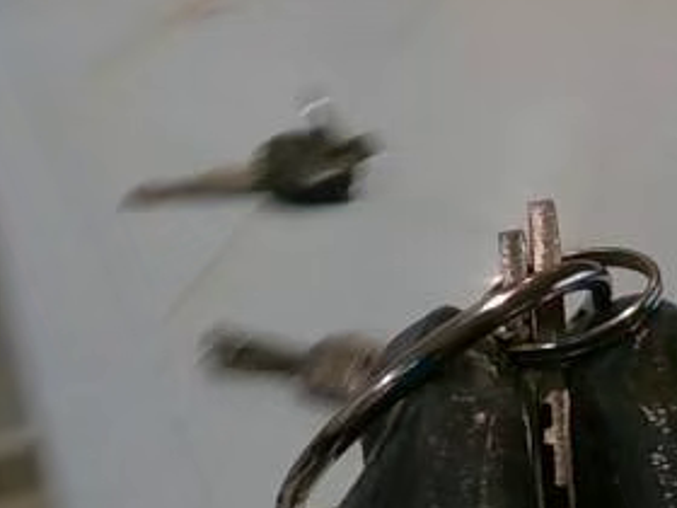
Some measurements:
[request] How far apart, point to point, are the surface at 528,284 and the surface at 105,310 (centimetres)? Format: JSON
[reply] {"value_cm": 22.0}
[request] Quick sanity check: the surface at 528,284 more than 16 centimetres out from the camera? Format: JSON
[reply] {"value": false}
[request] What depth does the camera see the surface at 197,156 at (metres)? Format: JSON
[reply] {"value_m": 0.386}
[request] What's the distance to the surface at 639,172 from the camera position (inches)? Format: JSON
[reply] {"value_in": 14.8}
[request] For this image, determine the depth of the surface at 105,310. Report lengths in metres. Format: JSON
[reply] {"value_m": 0.297}
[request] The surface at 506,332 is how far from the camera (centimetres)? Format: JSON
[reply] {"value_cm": 9.1}
